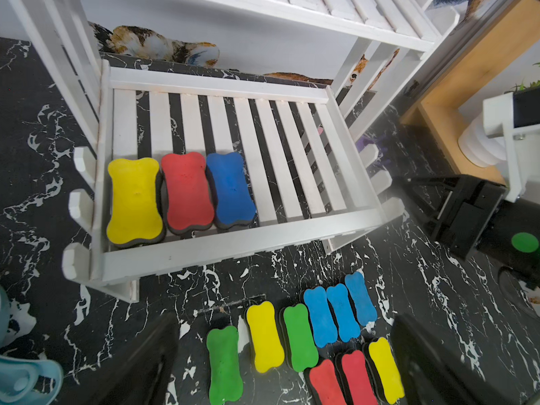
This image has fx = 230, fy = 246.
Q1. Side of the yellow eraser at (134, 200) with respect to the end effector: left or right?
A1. left

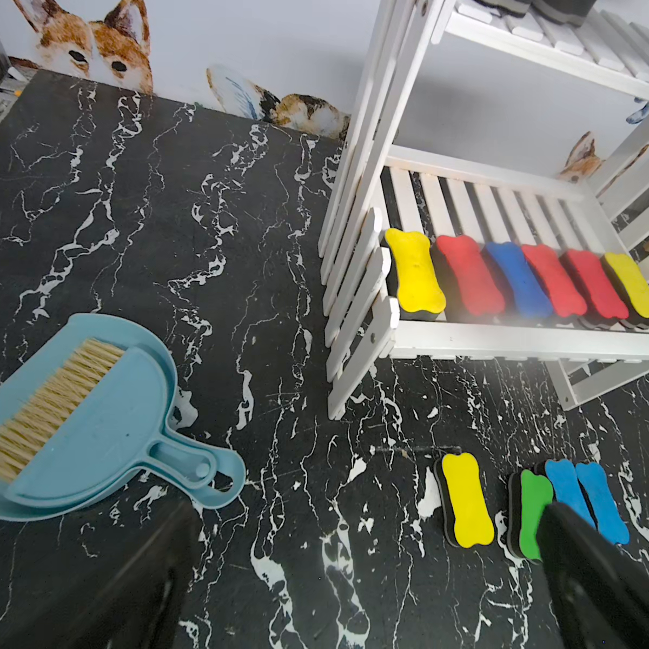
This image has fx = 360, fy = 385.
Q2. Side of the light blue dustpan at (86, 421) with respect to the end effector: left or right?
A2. left

